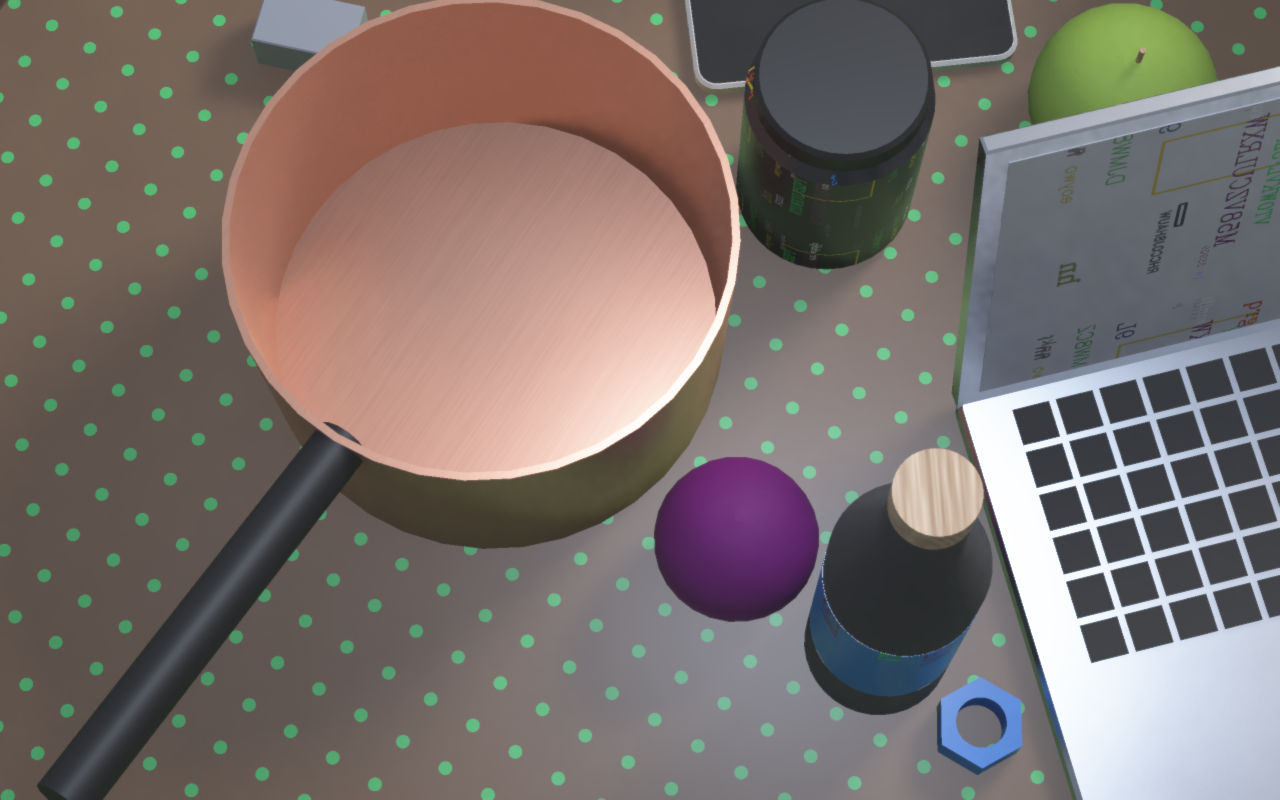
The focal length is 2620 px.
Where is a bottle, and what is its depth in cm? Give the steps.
Pixel: (900, 585)
Edge pixels: (829, 542), (974, 618)
Span in the image = √((974 − 829)² + (618 − 542)²) = 164 px
Actual span ≈ 5.8 cm
Depth = focal length × actual span ÷ span in the image = 2620 × 5.8 ÷ 164 = 92.7 cm
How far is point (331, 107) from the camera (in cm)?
107.0
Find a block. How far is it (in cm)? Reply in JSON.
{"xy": [301, 29], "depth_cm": 113.3}
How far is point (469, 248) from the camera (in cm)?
112.5
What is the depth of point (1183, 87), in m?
1.077
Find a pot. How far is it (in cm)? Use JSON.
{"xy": [456, 304], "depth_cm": 111.7}
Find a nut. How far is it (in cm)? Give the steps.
Pixel: (994, 703)
Edge pixels: (939, 702), (1018, 749)
Span in the image = √((1018 − 939)² + (749 − 702)²) = 92 px
Actual span ≈ 3.6 cm
Depth = focal length × actual span ÷ span in the image = 2620 × 3.6 ÷ 92 = 102.5 cm
